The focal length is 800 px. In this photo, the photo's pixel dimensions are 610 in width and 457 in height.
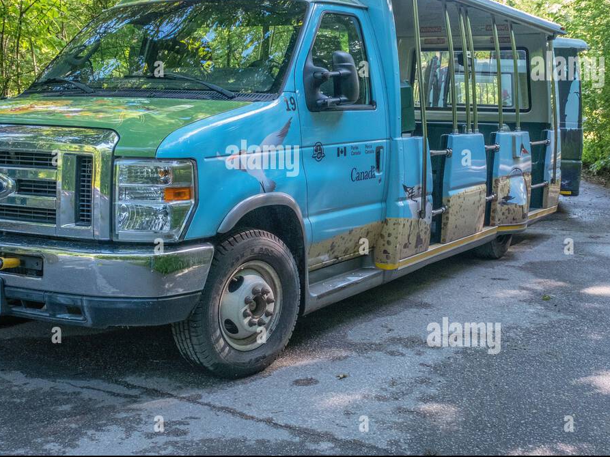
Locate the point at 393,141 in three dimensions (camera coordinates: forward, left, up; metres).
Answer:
(6.45, -0.71, 0.70)

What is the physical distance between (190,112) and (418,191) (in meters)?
2.66

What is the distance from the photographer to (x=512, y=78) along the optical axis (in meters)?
10.2

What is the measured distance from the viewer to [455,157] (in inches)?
300

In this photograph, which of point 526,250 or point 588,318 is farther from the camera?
point 526,250

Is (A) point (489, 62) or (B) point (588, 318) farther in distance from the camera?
(A) point (489, 62)

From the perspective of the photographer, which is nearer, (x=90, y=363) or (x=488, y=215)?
(x=90, y=363)

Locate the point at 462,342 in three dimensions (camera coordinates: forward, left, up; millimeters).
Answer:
(6067, -1162, -841)

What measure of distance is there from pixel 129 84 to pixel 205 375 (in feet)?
6.70

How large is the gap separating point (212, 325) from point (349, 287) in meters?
1.58

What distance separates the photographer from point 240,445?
160 inches

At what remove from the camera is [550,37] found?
1052 cm

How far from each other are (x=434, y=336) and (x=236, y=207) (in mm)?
2217

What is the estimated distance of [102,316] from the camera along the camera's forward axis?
4366 millimetres

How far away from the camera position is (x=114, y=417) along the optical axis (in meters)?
4.37

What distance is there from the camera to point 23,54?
39.7 feet

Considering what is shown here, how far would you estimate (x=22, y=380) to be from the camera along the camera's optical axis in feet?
16.0

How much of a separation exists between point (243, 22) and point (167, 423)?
2897 mm

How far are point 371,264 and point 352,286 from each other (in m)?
0.49

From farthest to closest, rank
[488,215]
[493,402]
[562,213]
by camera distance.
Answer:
[562,213] → [488,215] → [493,402]

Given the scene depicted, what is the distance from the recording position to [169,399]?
4682mm

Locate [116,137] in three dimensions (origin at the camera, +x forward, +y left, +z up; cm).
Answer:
(435, 104, 50)

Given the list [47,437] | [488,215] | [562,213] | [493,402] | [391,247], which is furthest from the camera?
[562,213]
